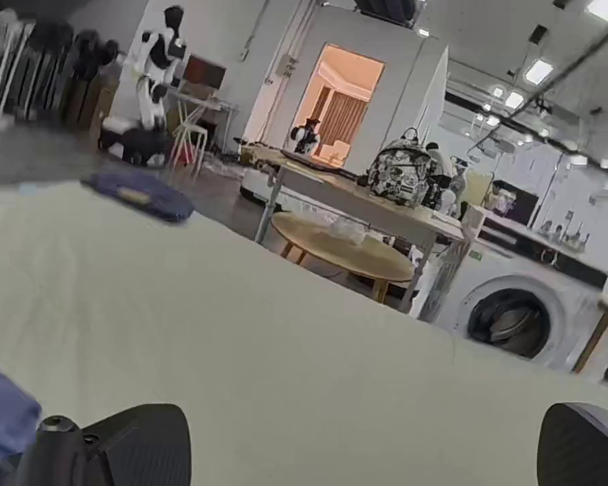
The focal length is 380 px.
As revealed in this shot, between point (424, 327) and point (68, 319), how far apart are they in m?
0.729

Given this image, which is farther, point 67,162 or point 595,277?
point 67,162

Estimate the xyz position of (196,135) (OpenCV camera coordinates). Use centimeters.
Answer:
(-140.5, -135.7, 469.5)

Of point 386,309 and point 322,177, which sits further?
point 322,177

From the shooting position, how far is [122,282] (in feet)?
1.938

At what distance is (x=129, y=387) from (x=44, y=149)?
350.8cm

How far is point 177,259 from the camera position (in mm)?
746

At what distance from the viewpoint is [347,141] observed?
655.5 centimetres

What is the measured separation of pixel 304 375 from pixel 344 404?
74 mm

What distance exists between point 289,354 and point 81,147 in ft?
12.429

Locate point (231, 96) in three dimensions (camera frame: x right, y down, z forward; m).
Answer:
(-1.235, -2.360, 5.927)

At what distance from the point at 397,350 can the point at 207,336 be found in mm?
369

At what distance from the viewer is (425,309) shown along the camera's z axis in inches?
66.18

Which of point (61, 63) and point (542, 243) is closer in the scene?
point (542, 243)

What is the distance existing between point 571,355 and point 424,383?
112.2cm

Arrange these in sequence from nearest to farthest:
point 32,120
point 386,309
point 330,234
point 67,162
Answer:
point 386,309 → point 330,234 → point 67,162 → point 32,120

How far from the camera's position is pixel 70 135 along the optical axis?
3.721 meters

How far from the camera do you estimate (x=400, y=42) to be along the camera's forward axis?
18.674ft

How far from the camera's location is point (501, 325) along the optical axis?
138.4 centimetres

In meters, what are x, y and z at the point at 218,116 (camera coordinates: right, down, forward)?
(-1.357, -1.929, 5.650)

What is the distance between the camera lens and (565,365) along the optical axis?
4.206 feet

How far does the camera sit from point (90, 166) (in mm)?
3057

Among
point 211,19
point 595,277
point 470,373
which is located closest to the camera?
point 470,373
